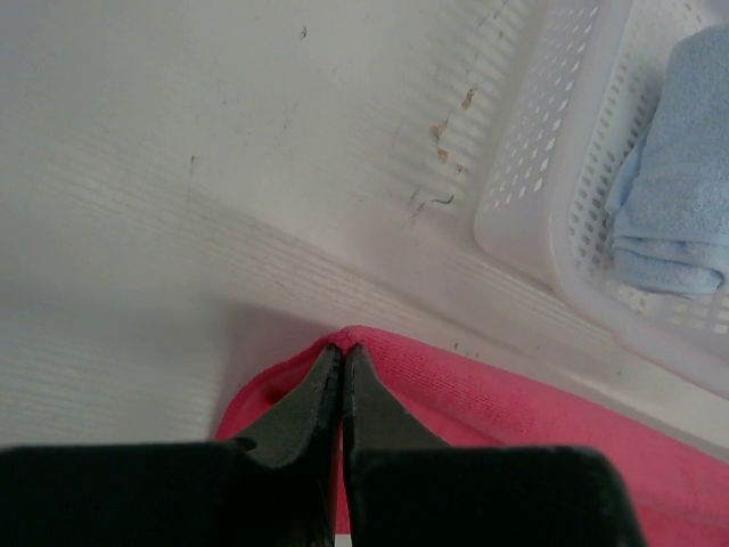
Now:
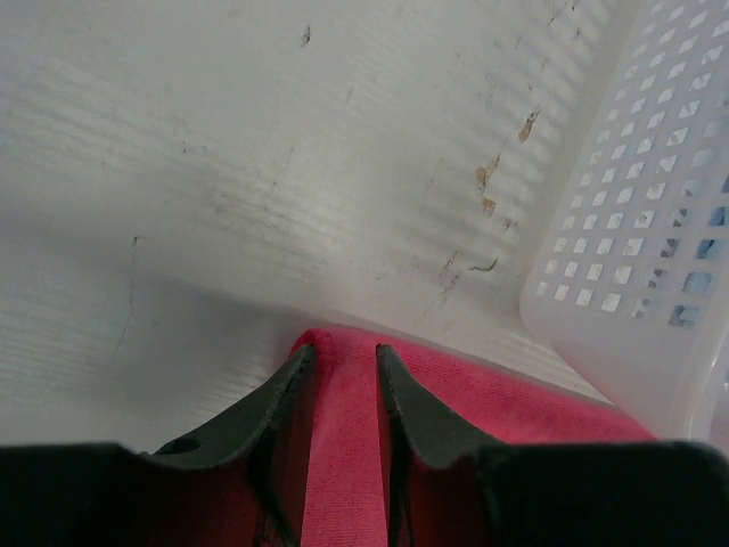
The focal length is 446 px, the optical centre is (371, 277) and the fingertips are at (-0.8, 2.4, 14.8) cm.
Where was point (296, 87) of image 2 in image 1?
[297, 65]
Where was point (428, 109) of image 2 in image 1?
[391, 83]
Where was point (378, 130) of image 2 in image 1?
[355, 96]
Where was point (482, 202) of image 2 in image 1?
[437, 151]
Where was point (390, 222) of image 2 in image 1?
[366, 161]
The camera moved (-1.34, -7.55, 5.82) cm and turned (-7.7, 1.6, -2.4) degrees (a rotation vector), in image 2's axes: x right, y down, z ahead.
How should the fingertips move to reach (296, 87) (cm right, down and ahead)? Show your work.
In image 1: (297, 65)
Lens distortion: small
With the camera's turn undone = (297, 65) rotated by (7.7, -1.6, 2.4) degrees = (289, -19)
Parallax in y = -19 - 87 = -106 px
Pixels from centre = -19 - 277 = -296 px
Depth = (focal length * move down - pixels from centre * move ahead) / parallax = (446 * (-7.55) - (-296) * 5.82) / (-106) = (-3367.3 - (-1722.72)) / (-106) = -1644.58 / (-106) = 15.5 cm
Right of the camera = (x - centre x) * depth / focal length = (296 - 371) * 15.5 / 446 = -2.6 cm
Down from the camera = (y - centre y) * depth / focal length = (87 - 277) * 15.5 / 446 = -6.6 cm
From the fingertips = (right, down, depth) - fingertips = (-2.6, -6.6, 15.5) - (-0.8, 2.4, 14.8) = (-1.8, -9.0, 0.7) cm
Between the fingers? no
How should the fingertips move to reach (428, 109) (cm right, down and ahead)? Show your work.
In image 1: (391, 83)
Lens distortion: small
With the camera's turn undone = (391, 83) rotated by (7.7, -1.6, 2.4) degrees = (389, 8)
Parallax in y = 8 - 109 = -101 px
Pixels from centre = 8 - 277 = -269 px
Depth = (focal length * move down - pixels from centre * move ahead) / parallax = (446 * (-7.55) - (-269) * 5.82) / (-101) = (-3367.3 - (-1565.58)) / (-101) = -1801.72 / (-101) = 17.8 cm
Right of the camera = (x - centre x) * depth / focal length = (428 - 371) * 17.8 / 446 = 2.3 cm
Down from the camera = (y - centre y) * depth / focal length = (109 - 277) * 17.8 / 446 = -6.7 cm
From the fingertips = (right, down, depth) - fingertips = (2.3, -6.7, 17.8) - (-0.8, 2.4, 14.8) = (3.1, -9.1, 3.0) cm
Between the fingers? no
